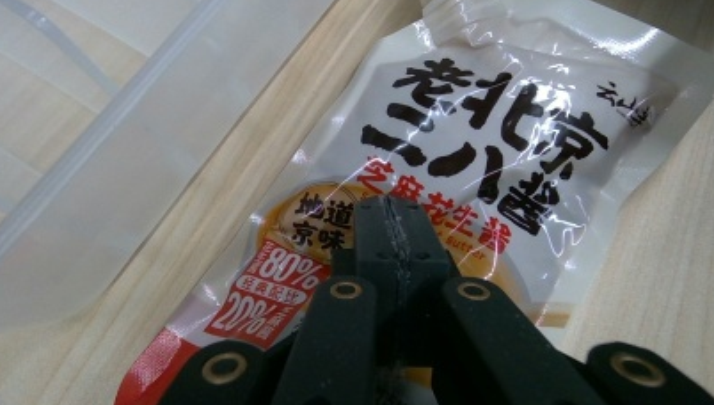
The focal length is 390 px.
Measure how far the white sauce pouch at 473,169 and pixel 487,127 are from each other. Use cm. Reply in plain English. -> The actual distance between the white sauce pouch at 473,169 and pixel 487,127 is close to 1.2 centimeters.
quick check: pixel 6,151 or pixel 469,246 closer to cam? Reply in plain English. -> Of pixel 6,151 and pixel 469,246, the one in front from the camera's view is pixel 469,246.
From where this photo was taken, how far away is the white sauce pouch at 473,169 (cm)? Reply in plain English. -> Seen from the camera, the white sauce pouch at 473,169 lies at a depth of 10.2 centimeters.
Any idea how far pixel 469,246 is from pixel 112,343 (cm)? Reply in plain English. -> The vector from pixel 469,246 to pixel 112,343 has a length of 10.0 centimeters.
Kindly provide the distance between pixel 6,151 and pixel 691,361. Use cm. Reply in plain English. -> Pixel 6,151 and pixel 691,361 sit about 21.3 centimeters from each other.
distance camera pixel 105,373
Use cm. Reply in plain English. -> From the look of it, pixel 105,373 is 10.2 centimeters from the camera.
